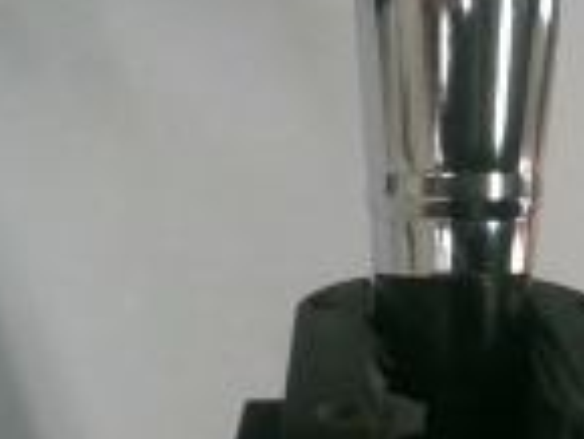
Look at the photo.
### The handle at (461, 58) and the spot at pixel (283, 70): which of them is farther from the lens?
It's the spot at pixel (283, 70).

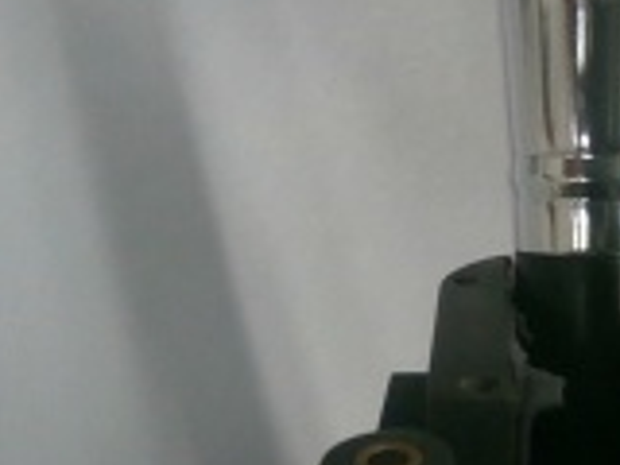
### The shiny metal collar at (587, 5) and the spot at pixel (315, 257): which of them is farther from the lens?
It's the spot at pixel (315, 257).

